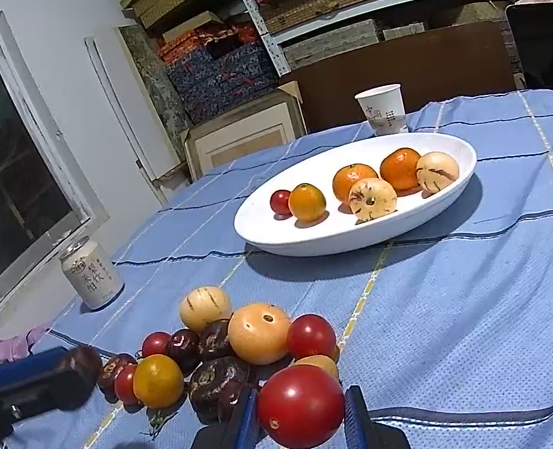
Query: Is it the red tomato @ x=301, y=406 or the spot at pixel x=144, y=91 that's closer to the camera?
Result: The nearer one is the red tomato @ x=301, y=406.
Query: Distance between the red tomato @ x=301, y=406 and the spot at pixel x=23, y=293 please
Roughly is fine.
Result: About 1.4 m apart.
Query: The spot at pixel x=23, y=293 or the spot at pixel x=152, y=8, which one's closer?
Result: The closer one is the spot at pixel x=23, y=293.
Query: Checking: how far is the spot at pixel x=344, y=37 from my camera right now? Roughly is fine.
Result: It's about 1.3 m away.
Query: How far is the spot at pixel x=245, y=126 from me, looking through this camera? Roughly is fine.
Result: About 1.6 m.
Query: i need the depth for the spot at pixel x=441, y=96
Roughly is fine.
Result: Somewhere near 1.2 m.
